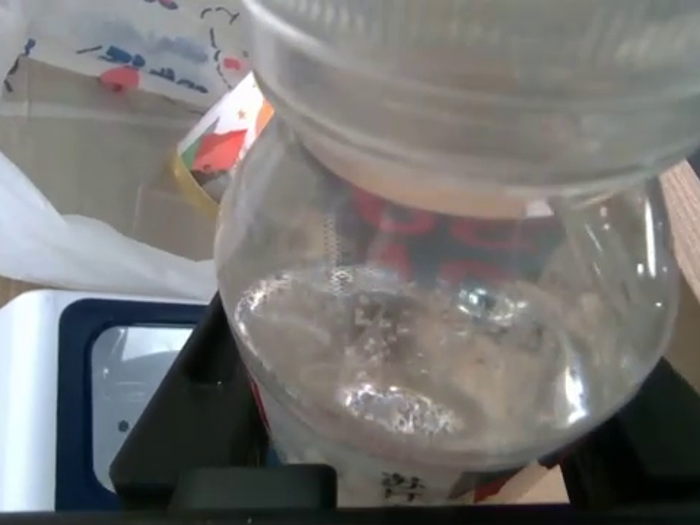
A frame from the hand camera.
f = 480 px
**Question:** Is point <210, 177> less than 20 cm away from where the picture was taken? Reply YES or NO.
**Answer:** NO

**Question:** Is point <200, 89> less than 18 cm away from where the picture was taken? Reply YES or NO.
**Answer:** NO

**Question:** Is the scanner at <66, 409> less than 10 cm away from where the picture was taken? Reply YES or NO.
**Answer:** NO

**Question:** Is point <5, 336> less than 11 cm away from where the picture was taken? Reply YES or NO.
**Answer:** NO

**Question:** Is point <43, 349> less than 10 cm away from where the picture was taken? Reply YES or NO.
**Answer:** NO

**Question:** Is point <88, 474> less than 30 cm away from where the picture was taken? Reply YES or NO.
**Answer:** YES

